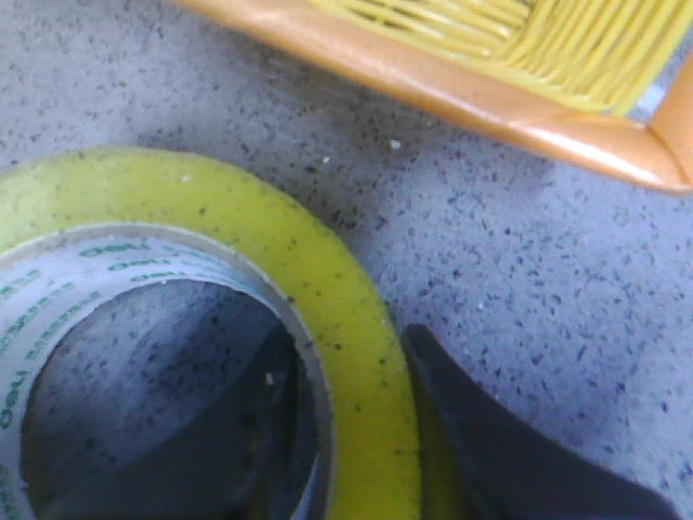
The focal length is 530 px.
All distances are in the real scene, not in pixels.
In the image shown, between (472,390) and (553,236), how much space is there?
3.17 inches

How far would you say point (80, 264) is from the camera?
107 millimetres

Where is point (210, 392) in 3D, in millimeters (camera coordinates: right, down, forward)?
(-36, 40, 140)

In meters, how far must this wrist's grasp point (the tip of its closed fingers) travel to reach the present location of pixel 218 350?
0.044

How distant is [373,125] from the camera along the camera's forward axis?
158 millimetres

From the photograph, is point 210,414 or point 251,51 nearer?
point 210,414

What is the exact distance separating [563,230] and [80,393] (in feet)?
0.452

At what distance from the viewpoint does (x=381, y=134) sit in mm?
158

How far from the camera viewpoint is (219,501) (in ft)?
0.167

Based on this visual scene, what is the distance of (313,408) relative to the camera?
0.078m

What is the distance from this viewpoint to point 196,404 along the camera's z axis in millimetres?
140

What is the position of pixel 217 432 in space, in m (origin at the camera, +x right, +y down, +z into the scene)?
(-0.017, 0.025, 0.069)

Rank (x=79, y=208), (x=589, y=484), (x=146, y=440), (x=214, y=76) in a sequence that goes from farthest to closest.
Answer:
(x=214, y=76)
(x=146, y=440)
(x=79, y=208)
(x=589, y=484)

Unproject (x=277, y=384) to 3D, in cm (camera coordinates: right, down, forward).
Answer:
(-1.1, 2.4, 8.8)

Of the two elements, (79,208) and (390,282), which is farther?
(390,282)

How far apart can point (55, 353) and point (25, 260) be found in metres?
0.054

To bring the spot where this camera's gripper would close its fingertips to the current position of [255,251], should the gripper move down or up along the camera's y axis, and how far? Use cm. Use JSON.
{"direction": "up", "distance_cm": 3.1}

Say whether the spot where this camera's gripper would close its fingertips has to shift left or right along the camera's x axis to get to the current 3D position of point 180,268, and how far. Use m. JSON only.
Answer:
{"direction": "left", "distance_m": 0.039}

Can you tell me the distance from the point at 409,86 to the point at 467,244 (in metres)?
0.068

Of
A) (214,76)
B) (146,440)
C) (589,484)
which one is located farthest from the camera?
(214,76)

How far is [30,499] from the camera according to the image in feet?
0.422

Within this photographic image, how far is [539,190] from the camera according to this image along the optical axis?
15.5cm

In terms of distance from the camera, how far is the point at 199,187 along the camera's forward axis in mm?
96

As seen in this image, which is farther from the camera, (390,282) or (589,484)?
(390,282)

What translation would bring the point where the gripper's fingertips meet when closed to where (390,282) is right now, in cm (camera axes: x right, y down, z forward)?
(1.2, -2.1, 3.2)

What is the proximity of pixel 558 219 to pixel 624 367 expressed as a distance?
1.71 inches

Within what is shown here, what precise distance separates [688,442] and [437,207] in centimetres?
9.0
